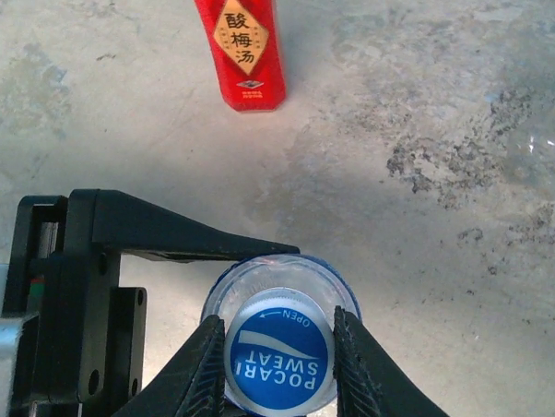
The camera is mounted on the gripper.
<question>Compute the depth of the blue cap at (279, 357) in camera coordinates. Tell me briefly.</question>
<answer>Looks like 0.090 m.</answer>
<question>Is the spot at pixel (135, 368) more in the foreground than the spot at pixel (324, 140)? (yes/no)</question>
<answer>yes</answer>
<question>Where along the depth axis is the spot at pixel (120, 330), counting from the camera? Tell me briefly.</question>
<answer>The camera is 0.158 m from the spot at pixel (120, 330).</answer>
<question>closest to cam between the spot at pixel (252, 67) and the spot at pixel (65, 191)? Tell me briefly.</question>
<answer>The spot at pixel (252, 67), I think.</answer>
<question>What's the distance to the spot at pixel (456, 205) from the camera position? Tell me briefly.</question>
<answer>0.311 m from the camera.</answer>
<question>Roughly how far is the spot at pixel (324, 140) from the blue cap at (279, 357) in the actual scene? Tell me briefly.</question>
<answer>About 0.274 m, straight-line.</answer>
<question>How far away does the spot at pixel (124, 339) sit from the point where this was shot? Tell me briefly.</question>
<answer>0.158 m, roughly.</answer>
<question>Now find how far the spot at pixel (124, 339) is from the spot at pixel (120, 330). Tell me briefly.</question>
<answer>Looks like 0.004 m.</answer>
